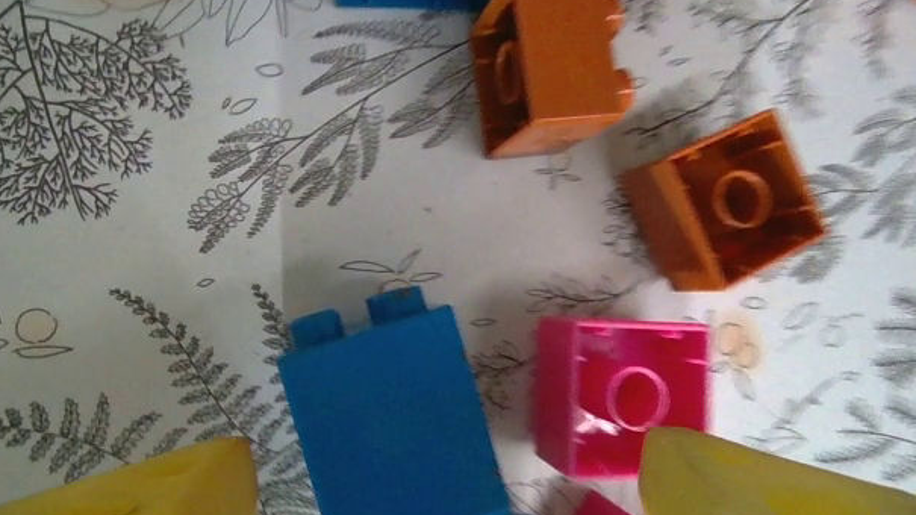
In a frame centered on the blue lego at [389, 435] with image x pointing right, is the x coordinate of the pink lego at [624, 399] negative or positive? Positive.
Is a rightward sweep from the image centre the one that risks meeting the pink lego at [624, 399]? Yes.
